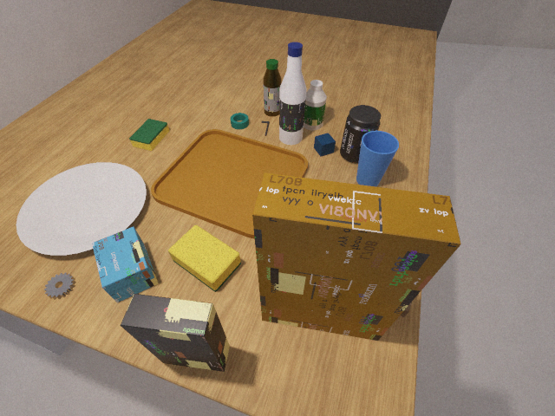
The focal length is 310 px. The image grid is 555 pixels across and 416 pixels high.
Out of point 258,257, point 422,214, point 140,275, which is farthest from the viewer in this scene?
point 140,275

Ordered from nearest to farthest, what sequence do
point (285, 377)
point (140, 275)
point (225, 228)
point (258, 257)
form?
point (258, 257)
point (285, 377)
point (140, 275)
point (225, 228)

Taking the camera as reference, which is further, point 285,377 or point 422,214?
point 285,377

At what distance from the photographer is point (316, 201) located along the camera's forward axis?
300 mm

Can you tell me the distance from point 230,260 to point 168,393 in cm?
91.6

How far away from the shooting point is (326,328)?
0.486 metres

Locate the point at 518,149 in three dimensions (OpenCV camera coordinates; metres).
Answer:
(1.571, -0.382, 2.037)

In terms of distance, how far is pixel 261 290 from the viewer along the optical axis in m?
0.419

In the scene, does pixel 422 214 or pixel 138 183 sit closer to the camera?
pixel 422 214

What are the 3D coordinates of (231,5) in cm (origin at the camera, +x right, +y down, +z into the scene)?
(-20.7, -90.1, 138.9)

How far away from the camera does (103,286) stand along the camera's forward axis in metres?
0.481

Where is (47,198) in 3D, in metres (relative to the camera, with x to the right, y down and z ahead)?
(-0.485, -0.021, 0.657)

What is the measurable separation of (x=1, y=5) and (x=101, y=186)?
524 millimetres

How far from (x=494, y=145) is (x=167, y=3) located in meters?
2.087

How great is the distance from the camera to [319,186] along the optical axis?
1.025ft

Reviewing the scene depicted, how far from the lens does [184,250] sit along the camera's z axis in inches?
21.60

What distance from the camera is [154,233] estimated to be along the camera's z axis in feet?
2.025

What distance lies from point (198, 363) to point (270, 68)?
659 millimetres

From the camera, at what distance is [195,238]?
1.853 feet

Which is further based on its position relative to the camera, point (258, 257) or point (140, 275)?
point (140, 275)

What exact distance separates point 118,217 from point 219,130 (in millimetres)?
327

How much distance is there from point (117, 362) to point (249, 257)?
996 mm

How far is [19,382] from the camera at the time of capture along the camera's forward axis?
3.851 feet
